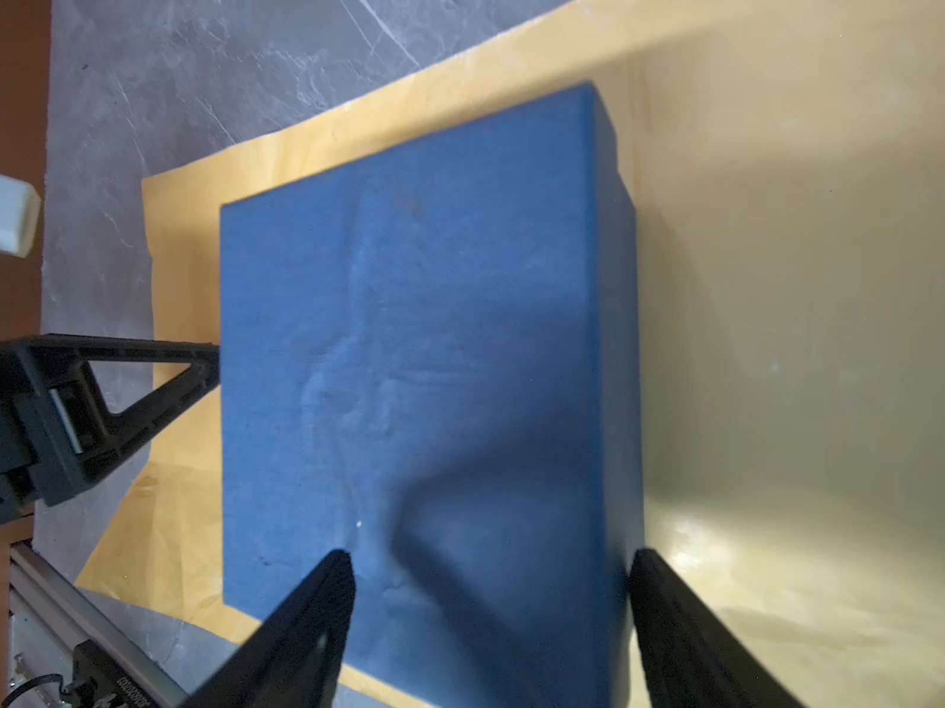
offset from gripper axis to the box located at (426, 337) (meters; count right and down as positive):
-0.02, -0.04
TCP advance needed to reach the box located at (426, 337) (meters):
0.03
